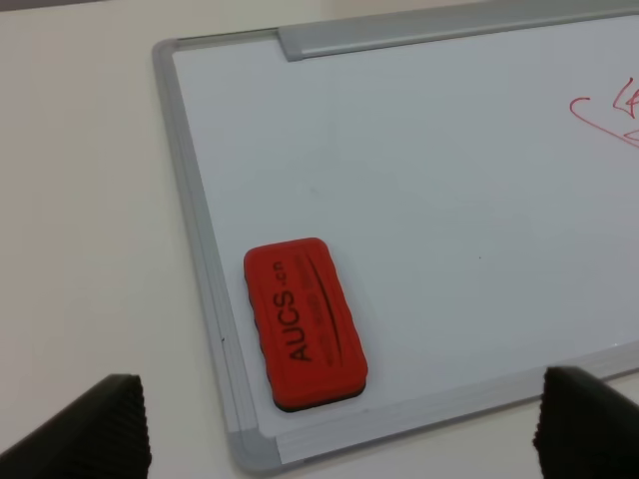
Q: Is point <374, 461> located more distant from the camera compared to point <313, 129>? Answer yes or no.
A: No.
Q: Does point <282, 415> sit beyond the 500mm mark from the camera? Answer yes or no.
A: No.
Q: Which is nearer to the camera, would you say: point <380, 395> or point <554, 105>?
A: point <380, 395>
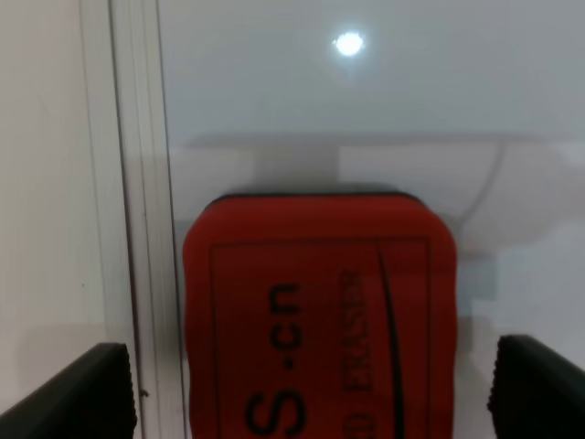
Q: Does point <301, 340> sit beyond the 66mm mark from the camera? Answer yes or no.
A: Yes.
